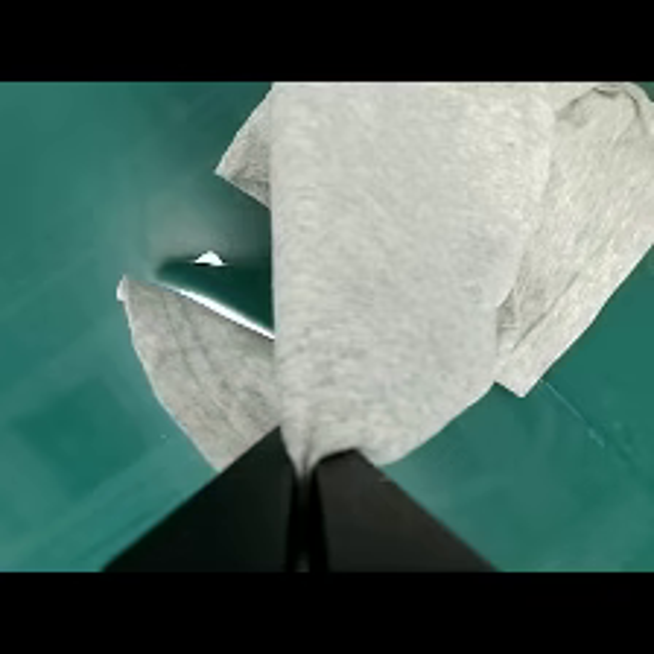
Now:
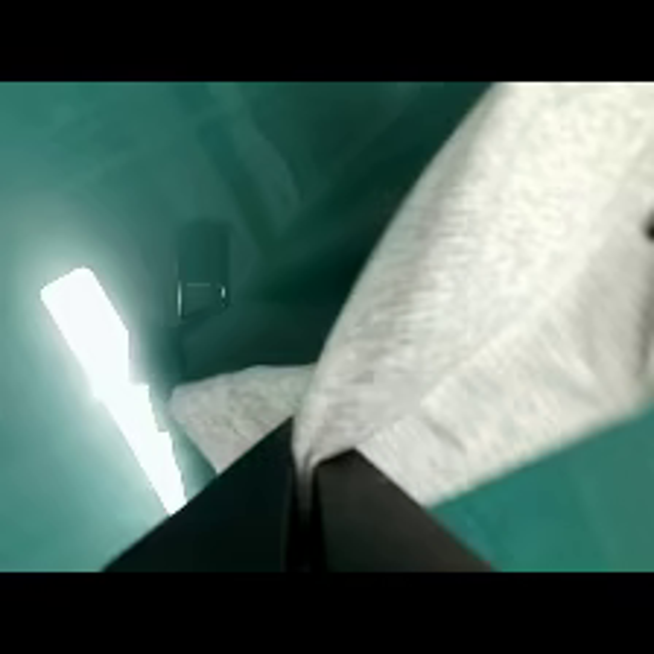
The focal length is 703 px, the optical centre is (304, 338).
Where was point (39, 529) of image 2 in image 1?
[184, 435]
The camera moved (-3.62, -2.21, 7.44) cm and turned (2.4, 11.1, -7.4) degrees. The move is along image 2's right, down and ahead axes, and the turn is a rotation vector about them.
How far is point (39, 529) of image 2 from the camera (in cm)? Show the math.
Match in image 1: (184, 435)
Lens distortion: small
Corrected for the turn = (184, 435) rotated by (-2.4, -11.1, 7.4) degrees = (22, 445)
Parallax in y = 445 - 529 = -84 px
Pixels from centre = 445 - 338 = 107 px
Depth = (focal length * move down - pixels from centre * move ahead) / parallax = (703 * (-2.21) - 107 * 7.44) / (-84) = (-1553.63 - 796.08) / (-84) = -2349.71 / (-84) = 28.0 cm
